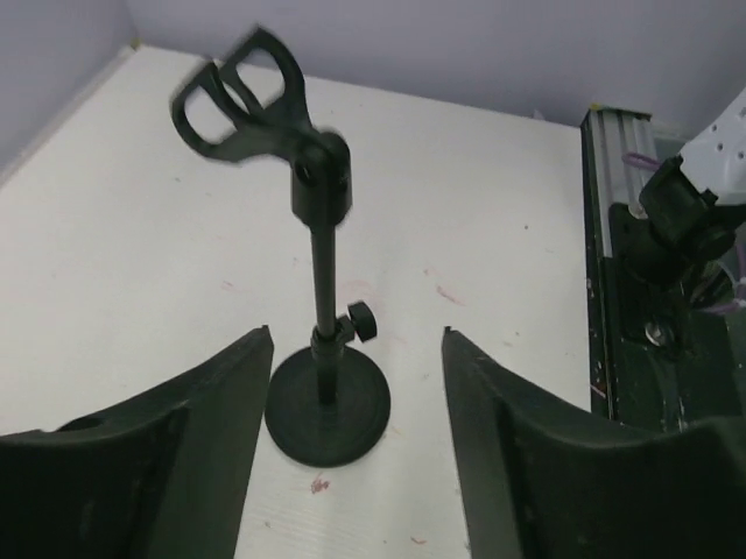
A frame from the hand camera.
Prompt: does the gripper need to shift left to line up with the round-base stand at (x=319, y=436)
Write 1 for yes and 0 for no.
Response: 1

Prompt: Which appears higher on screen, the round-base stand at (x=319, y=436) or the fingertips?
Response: The fingertips.

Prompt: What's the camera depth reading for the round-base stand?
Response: 15.6 inches.

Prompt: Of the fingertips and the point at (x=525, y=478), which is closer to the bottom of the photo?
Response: The point at (x=525, y=478).

